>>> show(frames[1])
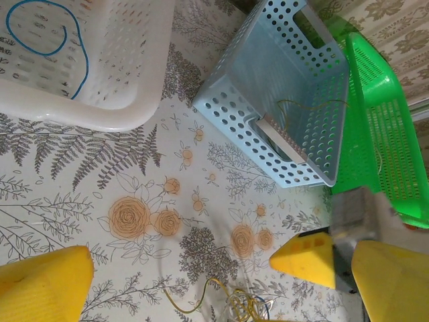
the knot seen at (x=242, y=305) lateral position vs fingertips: 2.7 centimeters right
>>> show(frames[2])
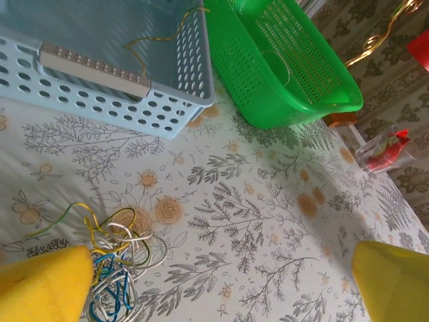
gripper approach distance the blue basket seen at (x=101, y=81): 14.2 centimeters
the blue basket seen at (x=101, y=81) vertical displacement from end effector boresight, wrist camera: 4.0 centimeters up
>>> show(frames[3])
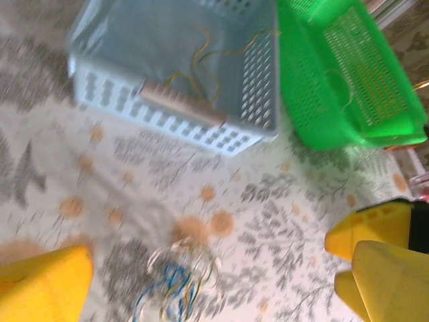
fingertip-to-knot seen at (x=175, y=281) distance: 18.1 centimeters
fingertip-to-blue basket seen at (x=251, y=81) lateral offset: 4.5 centimeters right
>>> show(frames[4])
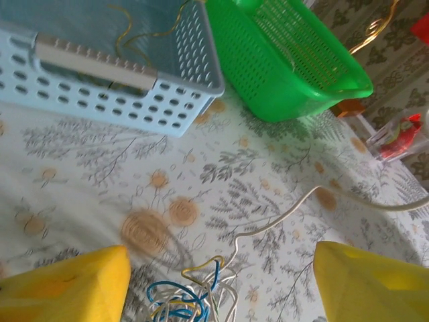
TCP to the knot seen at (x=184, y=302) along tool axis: 5.6 centimeters
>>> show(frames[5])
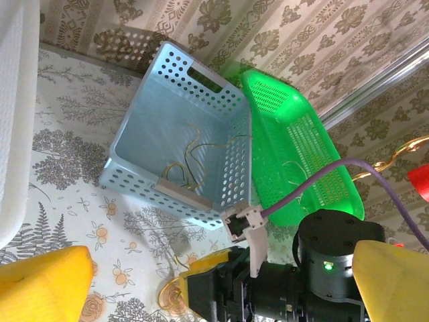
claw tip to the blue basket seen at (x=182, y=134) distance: 41.3 centimeters
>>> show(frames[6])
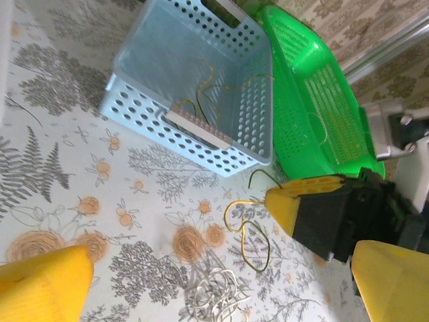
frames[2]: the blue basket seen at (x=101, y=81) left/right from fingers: 9.3 centimeters left
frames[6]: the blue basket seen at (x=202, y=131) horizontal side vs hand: left
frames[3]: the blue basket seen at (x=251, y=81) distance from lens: 35.9 centimeters
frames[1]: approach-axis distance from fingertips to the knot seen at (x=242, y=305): 12.7 centimeters
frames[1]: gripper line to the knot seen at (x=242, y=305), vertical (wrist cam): 20.8 centimeters down
